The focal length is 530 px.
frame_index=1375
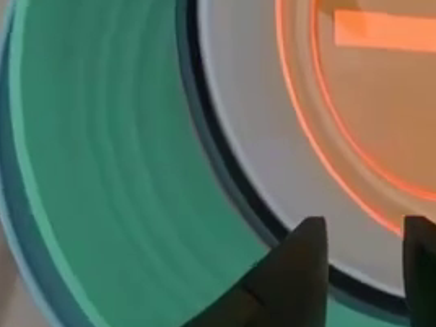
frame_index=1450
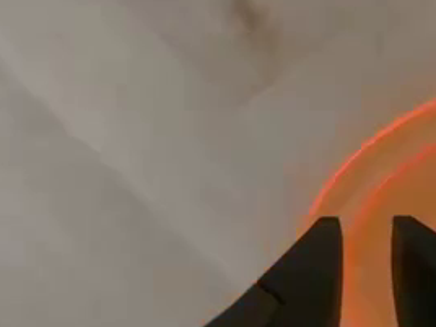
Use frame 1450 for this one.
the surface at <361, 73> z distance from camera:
0.156 m.
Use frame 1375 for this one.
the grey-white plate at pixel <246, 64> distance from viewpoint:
0.154 m.
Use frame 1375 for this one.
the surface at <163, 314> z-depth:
0.177 m.
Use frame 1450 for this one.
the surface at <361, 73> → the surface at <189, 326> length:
0.122 m.
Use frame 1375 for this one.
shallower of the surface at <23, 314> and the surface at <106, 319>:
The surface at <106, 319>.
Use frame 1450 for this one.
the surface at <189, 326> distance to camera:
0.215 m.
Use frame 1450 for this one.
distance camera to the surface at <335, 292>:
0.078 m.
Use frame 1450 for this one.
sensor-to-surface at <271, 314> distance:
0.065 m.
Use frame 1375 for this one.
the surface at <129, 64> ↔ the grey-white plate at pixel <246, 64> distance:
0.050 m.
